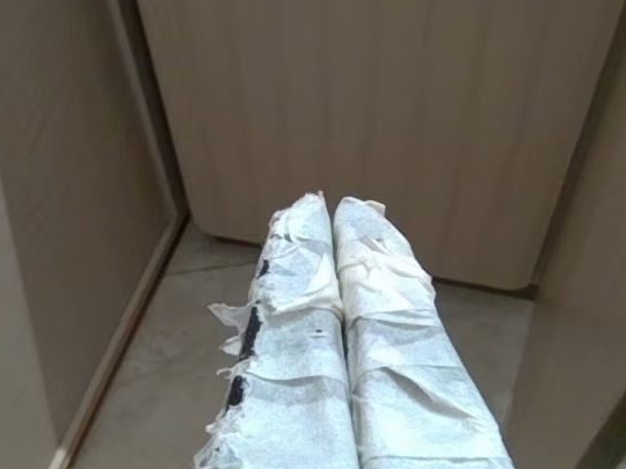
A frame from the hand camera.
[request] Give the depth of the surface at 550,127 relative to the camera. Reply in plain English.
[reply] In this image, the depth of the surface at 550,127 is roughly 0.698 m.
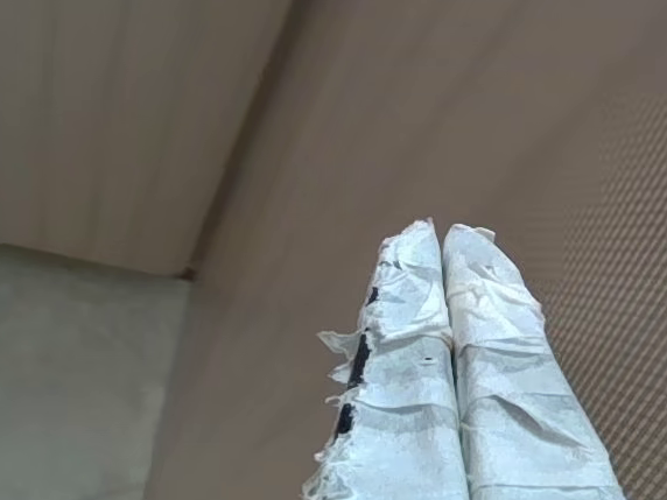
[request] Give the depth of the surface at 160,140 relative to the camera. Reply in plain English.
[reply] In this image, the depth of the surface at 160,140 is roughly 0.635 m.
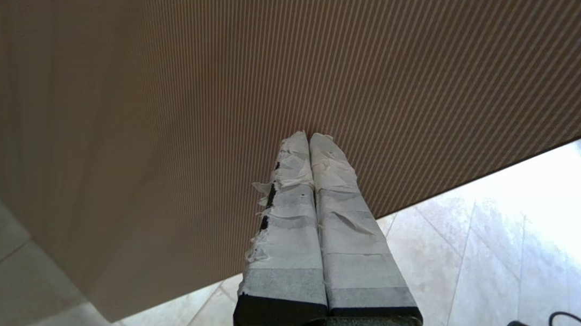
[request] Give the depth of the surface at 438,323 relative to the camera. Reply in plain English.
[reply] In this image, the depth of the surface at 438,323 is roughly 1.125 m.
